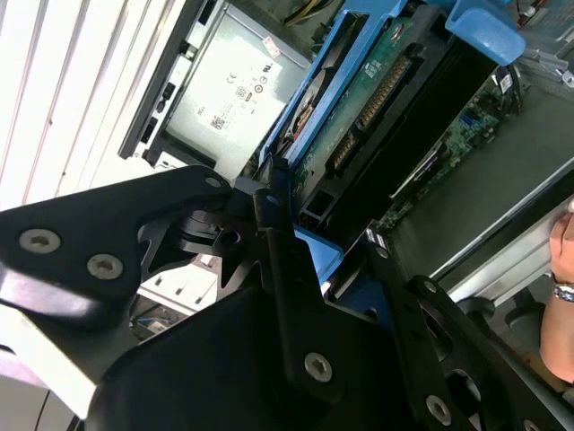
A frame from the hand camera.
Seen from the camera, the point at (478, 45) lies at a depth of 9.6 cm.
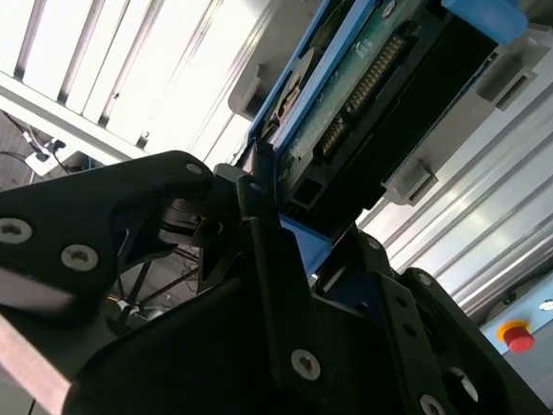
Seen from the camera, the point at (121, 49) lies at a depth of 31.9 cm.
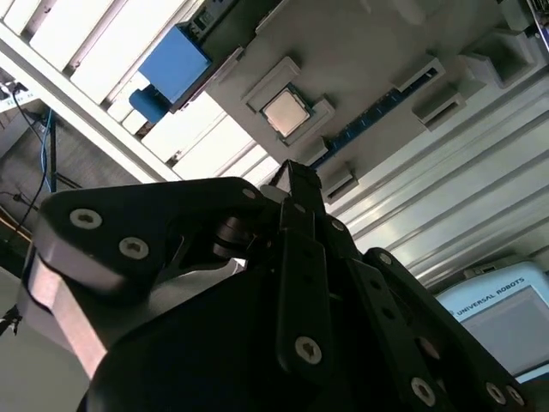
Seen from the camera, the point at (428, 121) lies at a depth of 29.3 cm.
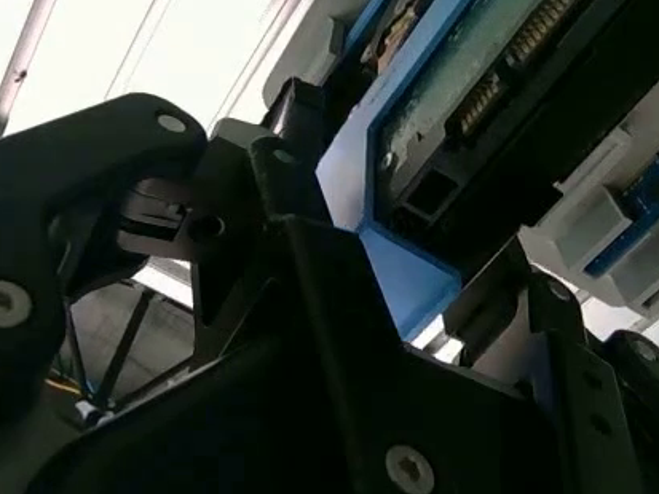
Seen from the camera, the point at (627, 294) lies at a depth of 28.5 cm.
